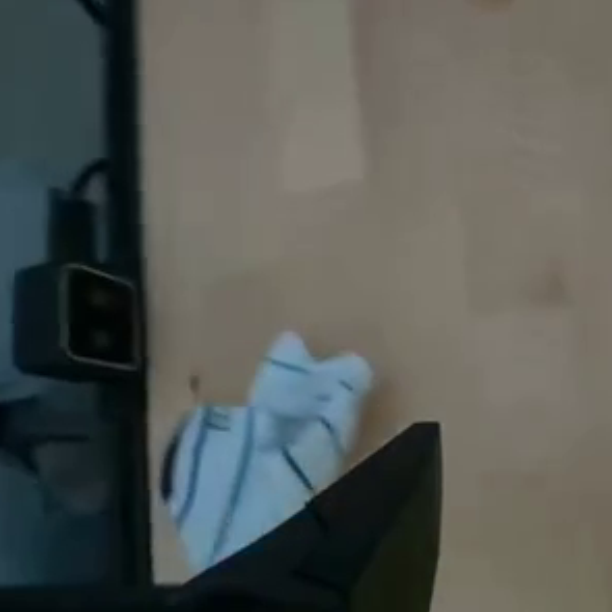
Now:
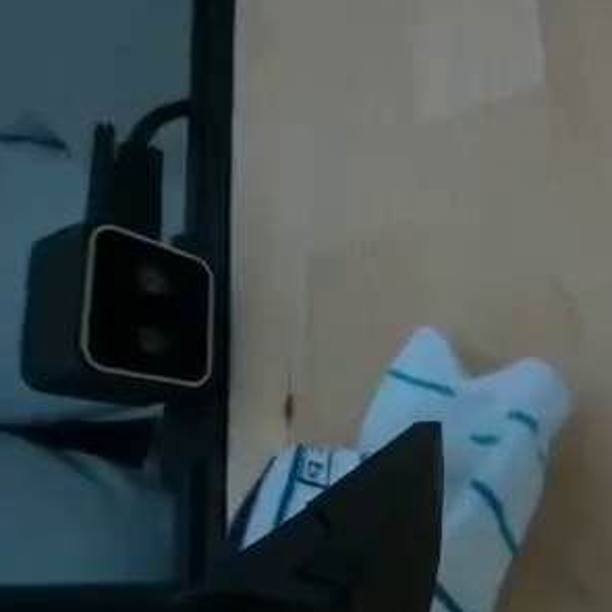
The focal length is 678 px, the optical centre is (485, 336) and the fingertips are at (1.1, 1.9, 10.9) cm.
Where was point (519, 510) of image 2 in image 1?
[344, 434]
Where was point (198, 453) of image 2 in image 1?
[120, 412]
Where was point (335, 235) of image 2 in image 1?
[223, 268]
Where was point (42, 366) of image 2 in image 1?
[30, 357]
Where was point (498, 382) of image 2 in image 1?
[333, 366]
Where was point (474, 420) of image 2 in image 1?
[318, 387]
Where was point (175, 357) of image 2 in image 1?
[116, 350]
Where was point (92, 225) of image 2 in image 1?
[60, 261]
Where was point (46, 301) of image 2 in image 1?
[32, 314]
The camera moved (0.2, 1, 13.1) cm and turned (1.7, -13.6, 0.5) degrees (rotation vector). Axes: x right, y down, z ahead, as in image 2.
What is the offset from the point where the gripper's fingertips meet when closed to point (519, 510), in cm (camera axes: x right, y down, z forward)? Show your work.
Match in image 1: (344, 434)
Lens distortion: small
With the camera's turn undone = (344, 434) rotated by (-1.7, 13.6, -0.5) degrees = (508, 453)
Parallax in y = 453 - 510 = -57 px
Pixels from centre = 453 - 336 = 117 px
Depth = (focal length × move down - pixels from centre × move ahead) / parallax = (678 × 1 - 117 × 13.1) / (-57) = (678 - 1532.7) / (-57) = -854.7 / (-57) = 15.0 cm
Right of the camera = (x - centre x) × depth / focal length = (519 - 485) × 15.0 / 678 = 0.8 cm
Down from the camera = (y - centre y) × depth / focal length = (510 - 336) × 15.0 / 678 = 3.8 cm
From the fingertips = (right, down, depth) - fingertips = (0.8, 3.8, 15.0) - (1.1, 1.9, 10.9) = (-0.3, 1.9, 4.1) cm
If I closed now, would that point be between the fingertips? no
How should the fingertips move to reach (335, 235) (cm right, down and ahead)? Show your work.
Match in image 1: (223, 268)
Lens distortion: small
With the camera's turn undone = (223, 268) rotated by (-1.7, 13.6, -0.5) degrees = (395, 293)
Parallax in x = 395 - 335 = 60 px
Pixels from centre = 395 - 485 = -90 px
Depth = (focal length × move right - pixels from centre × move ahead) / parallax = (678 × 0.2 - (-90) × 13.1) / 60 = (135.6 - (-1179)) / 60 = 1314.6 / 60 = 21.9 cm
Right of the camera = (x - centre x) × depth / focal length = (335 - 485) × 21.9 / 678 = -4.8 cm
Down from the camera = (y - centre y) × depth / focal length = (235 - 336) × 21.9 / 678 = -3.3 cm
From the fingertips = (right, down, depth) - fingertips = (-4.8, -3.3, 21.9) - (1.1, 1.9, 10.9) = (-5.9, -5.2, 11.0) cm
If I closed now, would that point be between the fingertips? no
